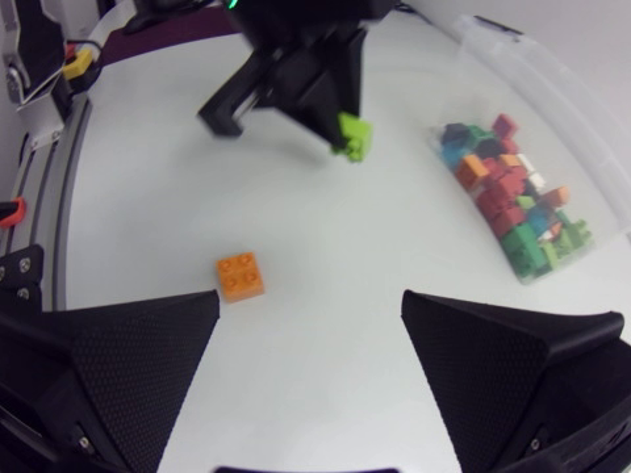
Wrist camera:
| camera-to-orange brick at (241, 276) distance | 22.8 cm |
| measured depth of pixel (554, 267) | 22.6 cm |
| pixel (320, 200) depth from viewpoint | 29.7 cm |
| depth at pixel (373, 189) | 31.4 cm |
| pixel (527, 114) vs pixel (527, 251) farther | pixel (527, 251) |
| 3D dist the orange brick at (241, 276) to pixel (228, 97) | 13.6 cm |
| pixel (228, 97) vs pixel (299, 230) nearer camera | pixel (228, 97) |
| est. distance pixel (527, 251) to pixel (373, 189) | 18.3 cm |
